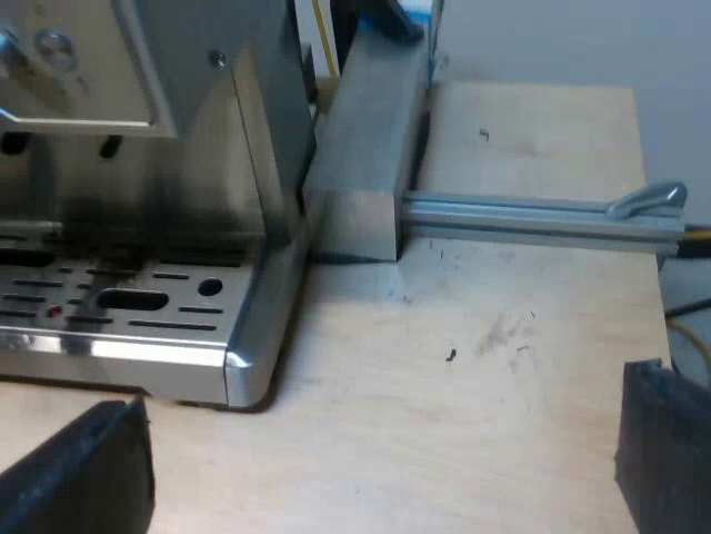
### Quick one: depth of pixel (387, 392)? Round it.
0.51 meters.

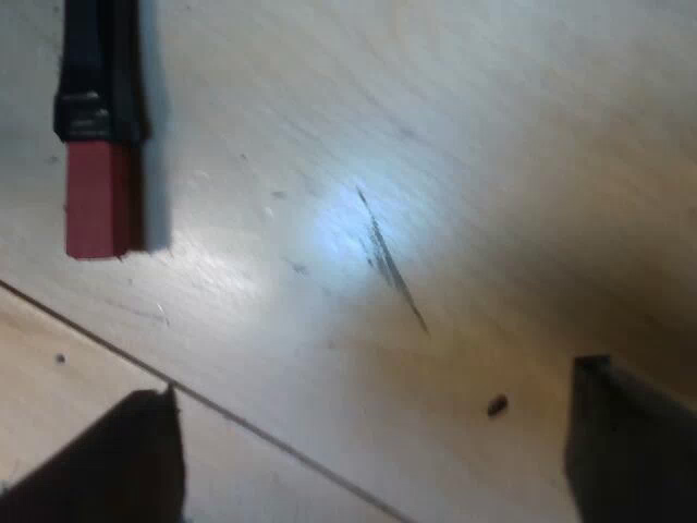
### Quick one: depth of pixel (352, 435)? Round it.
0.29 meters.

